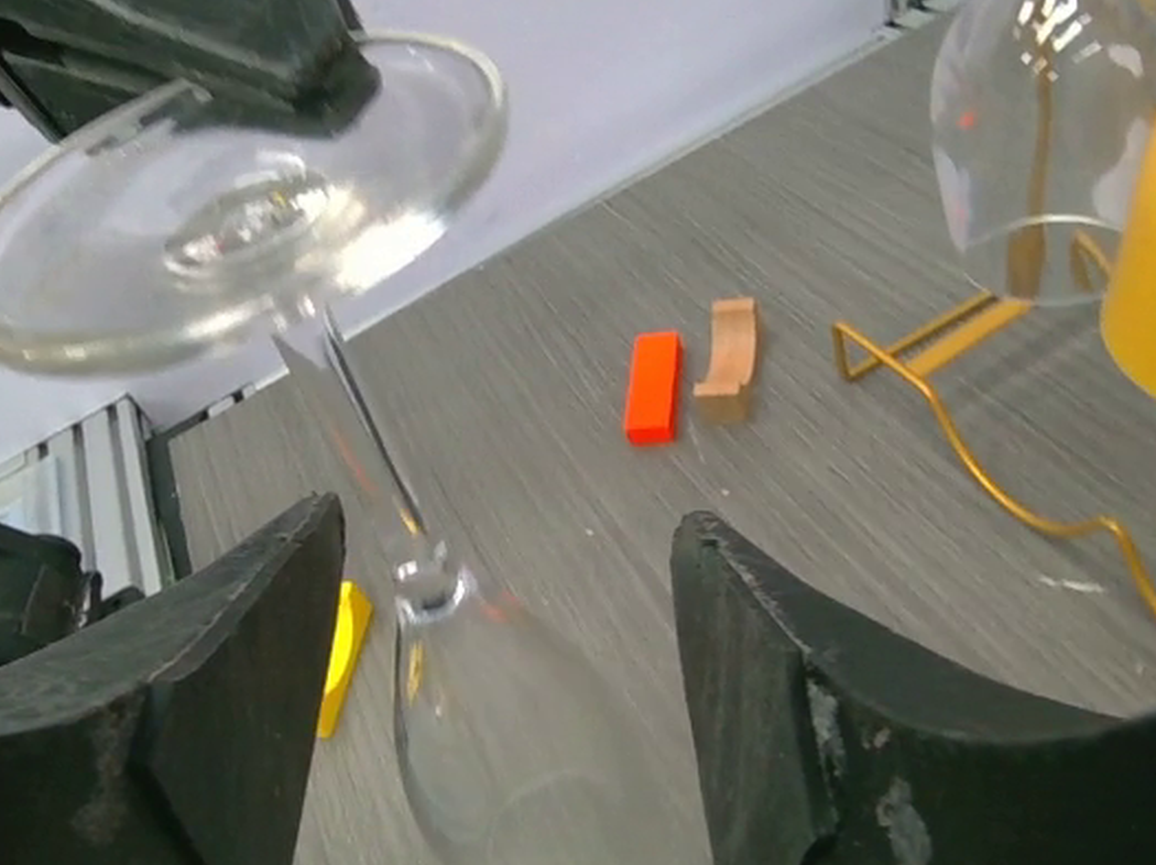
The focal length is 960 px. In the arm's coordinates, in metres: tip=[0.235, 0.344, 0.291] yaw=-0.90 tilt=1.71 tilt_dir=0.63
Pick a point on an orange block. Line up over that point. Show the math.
Orange block: pixel (661, 348)
Where the gripper would land: (501, 531)
Gap right in the image ≈ 0.009 m
Gap up in the image ≈ 0.345 m
Image right, in the arm's axes = (cos(yaw), sin(yaw)) = (cos(-0.90), sin(-0.90)) = (0.622, -0.783)
Image up, in the arm's axes = (-sin(yaw), cos(yaw)) = (0.783, 0.622)
Move = gap right · image right + gap up · image up = 0.009 · (0.622, -0.783) + 0.345 · (0.783, 0.622) = (0.276, 0.208) m
Target = tip + move = (0.235, 0.344) + (0.276, 0.208) = (0.511, 0.552) m
Length of the move = √(0.276² + 0.208²) = 0.346 m
Lined up already (within 0.02 m)? 0.346 ≥ 0.02, so no
